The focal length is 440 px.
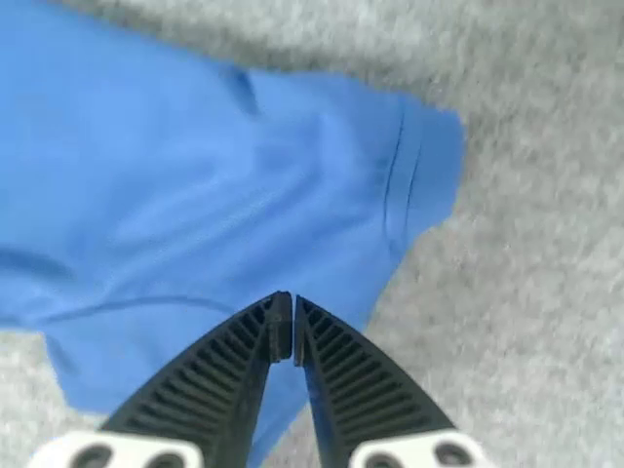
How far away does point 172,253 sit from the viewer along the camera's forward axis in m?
0.20

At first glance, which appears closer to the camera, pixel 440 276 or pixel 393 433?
pixel 393 433

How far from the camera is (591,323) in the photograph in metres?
0.22

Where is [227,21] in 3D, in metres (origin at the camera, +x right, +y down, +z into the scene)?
(-0.030, -0.079, 0.169)

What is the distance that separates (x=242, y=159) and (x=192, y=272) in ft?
0.18

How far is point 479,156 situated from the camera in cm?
18.8

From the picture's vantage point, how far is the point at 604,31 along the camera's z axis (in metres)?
0.17

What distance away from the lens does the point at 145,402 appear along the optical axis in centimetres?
8.6

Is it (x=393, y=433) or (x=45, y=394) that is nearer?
(x=393, y=433)

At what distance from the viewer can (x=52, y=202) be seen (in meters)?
0.19

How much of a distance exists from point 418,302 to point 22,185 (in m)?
0.19

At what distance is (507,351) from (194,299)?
15.9 cm

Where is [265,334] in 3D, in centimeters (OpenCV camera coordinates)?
(-1.1, 2.7, 11.6)

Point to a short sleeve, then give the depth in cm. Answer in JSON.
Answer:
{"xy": [419, 166], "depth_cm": 18.3}

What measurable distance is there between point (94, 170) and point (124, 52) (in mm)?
50

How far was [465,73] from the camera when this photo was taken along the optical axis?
17.5 centimetres

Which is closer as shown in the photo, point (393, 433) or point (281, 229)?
point (393, 433)

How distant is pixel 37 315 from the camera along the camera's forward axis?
0.683 ft
